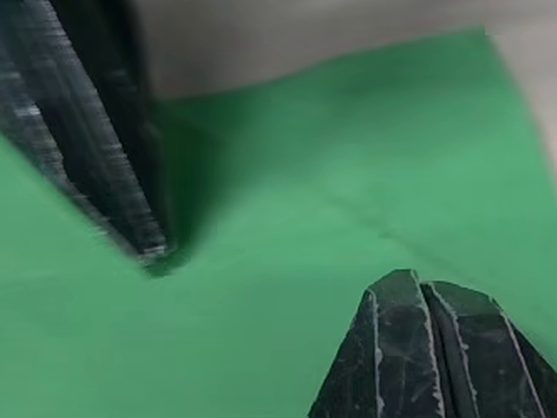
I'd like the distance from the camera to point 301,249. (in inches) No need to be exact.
Around 4 in.
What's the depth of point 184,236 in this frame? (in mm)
Depth: 113 mm.
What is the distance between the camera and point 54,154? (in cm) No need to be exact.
Approximately 10 cm.
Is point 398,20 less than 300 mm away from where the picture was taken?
yes
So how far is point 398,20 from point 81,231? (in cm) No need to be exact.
It's about 7 cm.
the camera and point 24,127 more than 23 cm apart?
no
